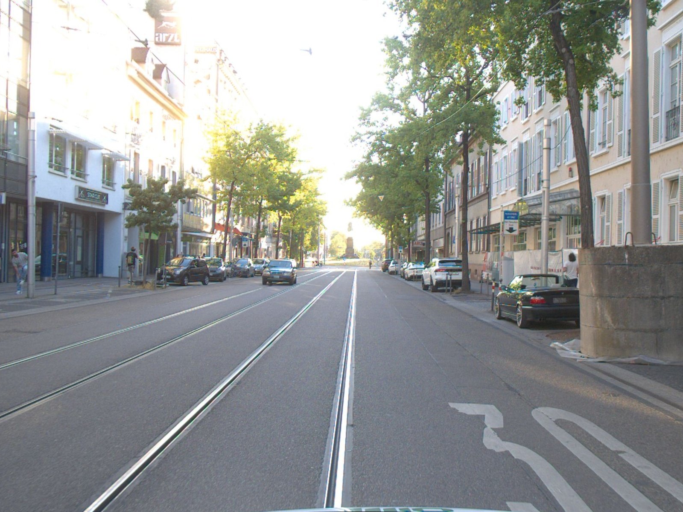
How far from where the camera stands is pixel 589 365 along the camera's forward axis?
1048cm

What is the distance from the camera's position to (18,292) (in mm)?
24789

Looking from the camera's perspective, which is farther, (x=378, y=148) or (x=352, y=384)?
(x=378, y=148)

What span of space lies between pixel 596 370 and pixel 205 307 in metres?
12.7

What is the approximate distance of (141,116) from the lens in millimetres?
43365

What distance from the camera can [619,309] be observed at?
11.1 meters

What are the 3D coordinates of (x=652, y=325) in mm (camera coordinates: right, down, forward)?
(5066, 1077, 11104)

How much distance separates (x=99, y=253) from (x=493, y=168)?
25963 mm

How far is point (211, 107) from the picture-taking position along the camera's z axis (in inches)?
2123

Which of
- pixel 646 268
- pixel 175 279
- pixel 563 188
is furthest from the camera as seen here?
pixel 175 279

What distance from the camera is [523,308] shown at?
56.2 feet

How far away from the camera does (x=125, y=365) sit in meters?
9.34

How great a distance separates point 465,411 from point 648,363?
534cm

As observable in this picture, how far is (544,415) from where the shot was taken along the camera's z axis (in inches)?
276

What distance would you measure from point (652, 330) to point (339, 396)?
612 cm

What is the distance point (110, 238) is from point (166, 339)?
30058 millimetres

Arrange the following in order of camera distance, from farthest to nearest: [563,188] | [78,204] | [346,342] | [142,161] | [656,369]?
[142,161] > [78,204] > [563,188] > [346,342] > [656,369]

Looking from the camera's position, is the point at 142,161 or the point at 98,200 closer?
the point at 98,200

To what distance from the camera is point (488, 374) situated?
929 cm

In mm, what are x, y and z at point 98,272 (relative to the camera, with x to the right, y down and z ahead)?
(-13898, 869, 39870)

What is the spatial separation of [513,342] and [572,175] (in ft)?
61.1

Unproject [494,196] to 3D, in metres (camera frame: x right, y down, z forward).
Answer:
(10.40, -3.85, 46.34)

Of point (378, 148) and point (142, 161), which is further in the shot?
point (378, 148)
